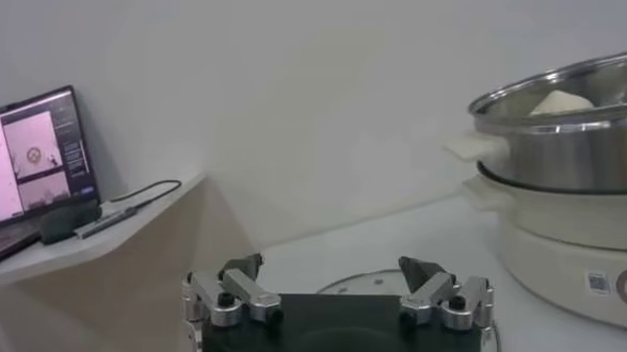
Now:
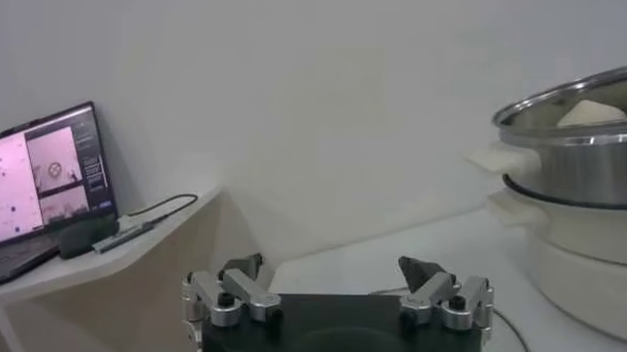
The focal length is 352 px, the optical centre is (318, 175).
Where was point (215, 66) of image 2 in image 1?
[198, 51]
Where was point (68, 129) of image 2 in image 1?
[47, 114]
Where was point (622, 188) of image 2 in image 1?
[585, 174]
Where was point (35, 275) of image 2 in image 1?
[16, 260]
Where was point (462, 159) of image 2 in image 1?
[442, 147]
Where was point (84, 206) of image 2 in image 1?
[65, 192]
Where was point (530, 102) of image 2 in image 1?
[504, 92]
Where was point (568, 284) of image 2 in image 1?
[534, 265]
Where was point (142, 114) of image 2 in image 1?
[123, 99]
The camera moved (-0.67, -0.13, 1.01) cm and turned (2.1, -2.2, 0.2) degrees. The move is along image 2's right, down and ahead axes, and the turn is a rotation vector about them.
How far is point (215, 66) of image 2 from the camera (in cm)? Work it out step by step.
Same point in image 1: (198, 51)
Lens distortion: small
With the camera's turn undone = (198, 51) rotated by (-2.1, 2.2, -0.2) degrees = (214, 67)
Parallax in x = 214 - 215 = -1 px, too small to triangulate
Depth by eye ≈ 68.5 cm
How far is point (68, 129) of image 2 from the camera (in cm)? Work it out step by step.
Same point in image 1: (47, 114)
Lens distortion: small
With the camera's turn undone = (47, 114) rotated by (-2.1, 2.2, -0.2) degrees = (69, 130)
Parallax in x = 69 - 68 = 1 px, too small to triangulate
Depth by eye ≈ 72.5 cm
